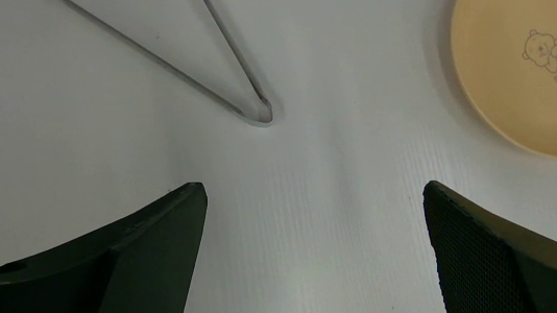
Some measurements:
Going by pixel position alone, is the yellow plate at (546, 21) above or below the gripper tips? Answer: Above.
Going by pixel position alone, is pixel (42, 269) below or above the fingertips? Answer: Below.
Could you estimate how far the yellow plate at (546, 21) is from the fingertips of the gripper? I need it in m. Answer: 0.335 metres.
